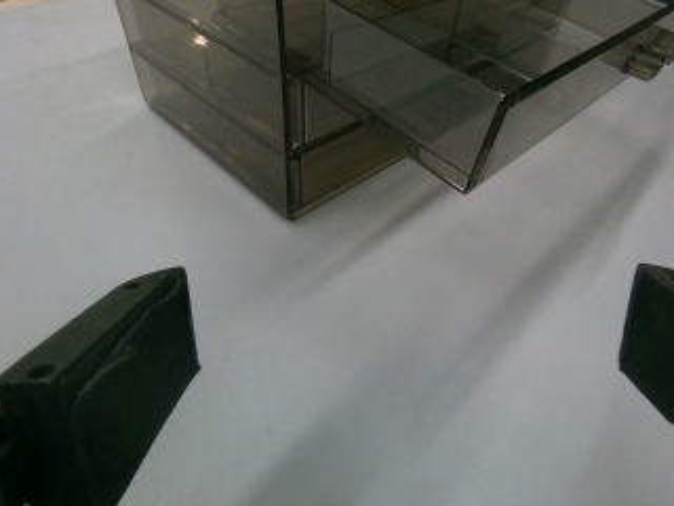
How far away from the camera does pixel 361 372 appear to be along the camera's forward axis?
0.546 ft

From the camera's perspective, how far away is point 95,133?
0.251 meters

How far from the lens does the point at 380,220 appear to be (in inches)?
8.60

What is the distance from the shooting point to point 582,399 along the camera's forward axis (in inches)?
6.40

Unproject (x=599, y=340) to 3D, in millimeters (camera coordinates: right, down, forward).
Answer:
(107, 36, 180)

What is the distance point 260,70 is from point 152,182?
87 millimetres

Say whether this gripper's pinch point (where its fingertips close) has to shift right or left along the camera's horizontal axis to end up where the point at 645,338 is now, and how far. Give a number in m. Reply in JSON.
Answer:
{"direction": "right", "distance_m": 0.038}

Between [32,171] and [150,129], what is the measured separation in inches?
2.36

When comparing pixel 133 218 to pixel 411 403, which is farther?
pixel 133 218

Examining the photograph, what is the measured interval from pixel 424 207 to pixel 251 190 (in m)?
0.086

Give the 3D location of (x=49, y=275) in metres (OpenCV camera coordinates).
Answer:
(-0.114, 0.009, 0.188)

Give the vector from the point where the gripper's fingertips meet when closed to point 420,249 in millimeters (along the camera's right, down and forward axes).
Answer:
(22, -9, 95)

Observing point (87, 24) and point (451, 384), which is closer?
point (451, 384)

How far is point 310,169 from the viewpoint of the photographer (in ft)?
0.666

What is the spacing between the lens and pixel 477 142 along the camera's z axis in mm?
119

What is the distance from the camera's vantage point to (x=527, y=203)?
0.233m

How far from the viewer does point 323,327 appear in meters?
0.178

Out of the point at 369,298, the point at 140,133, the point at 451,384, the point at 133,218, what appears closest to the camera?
the point at 451,384

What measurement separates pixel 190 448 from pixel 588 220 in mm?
208

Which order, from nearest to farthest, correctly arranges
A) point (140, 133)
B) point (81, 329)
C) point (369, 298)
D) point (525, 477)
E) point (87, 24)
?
point (81, 329) < point (525, 477) < point (369, 298) < point (140, 133) < point (87, 24)

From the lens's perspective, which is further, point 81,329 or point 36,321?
point 36,321

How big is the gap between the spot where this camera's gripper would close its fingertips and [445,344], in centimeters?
7.4

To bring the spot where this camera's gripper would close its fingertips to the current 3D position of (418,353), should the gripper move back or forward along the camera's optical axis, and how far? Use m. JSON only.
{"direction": "forward", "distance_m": 0.059}

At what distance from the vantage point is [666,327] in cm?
7.1

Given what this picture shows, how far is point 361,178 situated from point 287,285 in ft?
0.247

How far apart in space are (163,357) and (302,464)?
0.273 feet

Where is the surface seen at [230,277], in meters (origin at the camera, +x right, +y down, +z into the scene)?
(-0.044, 0.010, 0.192)
